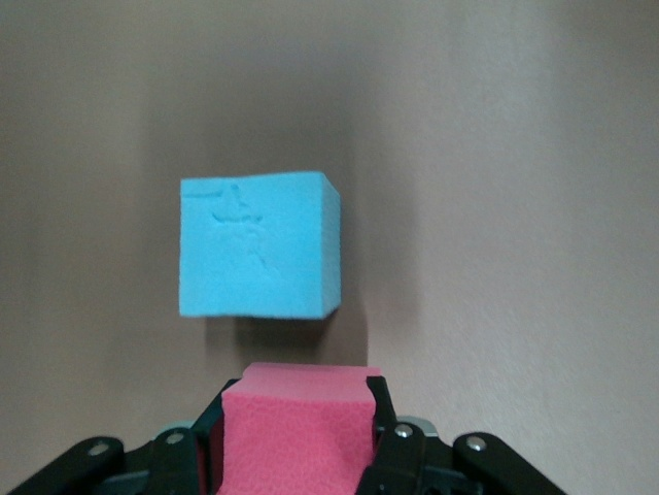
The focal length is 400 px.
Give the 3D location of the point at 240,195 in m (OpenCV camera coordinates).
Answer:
(-0.038, -0.022, 0.166)

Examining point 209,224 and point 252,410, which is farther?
point 209,224

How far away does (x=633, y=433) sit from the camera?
0.187 meters

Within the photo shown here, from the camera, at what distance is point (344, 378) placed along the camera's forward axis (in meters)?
0.151

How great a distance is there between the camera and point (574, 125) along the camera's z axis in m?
0.199

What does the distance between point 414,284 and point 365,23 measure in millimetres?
146

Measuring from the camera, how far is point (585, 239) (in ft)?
0.640

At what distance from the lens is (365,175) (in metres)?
0.215

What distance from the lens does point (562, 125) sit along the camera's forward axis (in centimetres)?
20.0

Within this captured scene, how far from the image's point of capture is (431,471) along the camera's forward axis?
10.4 centimetres

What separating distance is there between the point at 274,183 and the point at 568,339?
0.160 meters

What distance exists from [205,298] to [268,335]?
0.061m

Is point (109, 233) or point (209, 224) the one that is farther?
point (109, 233)

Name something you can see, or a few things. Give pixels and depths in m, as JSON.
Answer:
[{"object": "red block", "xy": [300, 425], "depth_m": 0.124}]

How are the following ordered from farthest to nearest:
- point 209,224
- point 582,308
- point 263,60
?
1. point 263,60
2. point 582,308
3. point 209,224

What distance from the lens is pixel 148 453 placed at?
11.2 centimetres

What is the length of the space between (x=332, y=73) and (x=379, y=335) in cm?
14.5

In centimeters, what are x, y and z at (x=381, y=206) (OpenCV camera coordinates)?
(2.6, -2.2, 21.2)
